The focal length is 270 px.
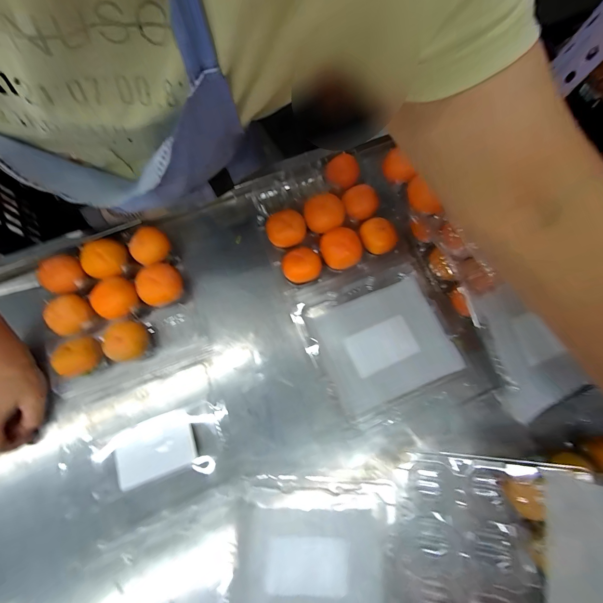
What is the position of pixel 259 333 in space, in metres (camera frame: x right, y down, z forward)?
(-0.063, 0.048, 0.410)

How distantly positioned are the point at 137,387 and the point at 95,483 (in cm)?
12.0

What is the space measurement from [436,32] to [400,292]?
32.2 centimetres

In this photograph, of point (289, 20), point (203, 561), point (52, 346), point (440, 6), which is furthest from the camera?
point (52, 346)

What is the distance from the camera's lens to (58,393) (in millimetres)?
363

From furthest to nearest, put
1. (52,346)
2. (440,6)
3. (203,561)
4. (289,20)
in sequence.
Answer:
(52,346) → (203,561) → (289,20) → (440,6)

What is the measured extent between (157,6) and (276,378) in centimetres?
36.8

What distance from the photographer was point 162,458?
0.354 meters

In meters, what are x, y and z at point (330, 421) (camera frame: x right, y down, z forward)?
(0.039, 0.164, 0.371)

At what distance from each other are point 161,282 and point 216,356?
0.129m

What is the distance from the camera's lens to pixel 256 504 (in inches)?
13.64

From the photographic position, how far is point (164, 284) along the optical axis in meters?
0.378

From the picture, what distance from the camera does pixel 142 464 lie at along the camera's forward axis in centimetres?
35.2

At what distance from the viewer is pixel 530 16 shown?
13.1 centimetres

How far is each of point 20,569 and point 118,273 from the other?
1.235ft

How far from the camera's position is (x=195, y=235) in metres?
0.438

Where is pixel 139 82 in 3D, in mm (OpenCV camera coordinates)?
(-104, -141, 175)

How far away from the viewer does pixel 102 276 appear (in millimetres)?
381

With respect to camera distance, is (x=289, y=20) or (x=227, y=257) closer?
(x=289, y=20)

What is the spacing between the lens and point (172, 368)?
394mm

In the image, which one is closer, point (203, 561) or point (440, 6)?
point (440, 6)

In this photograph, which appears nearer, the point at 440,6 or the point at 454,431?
the point at 440,6

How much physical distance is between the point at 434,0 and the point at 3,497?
0.624m
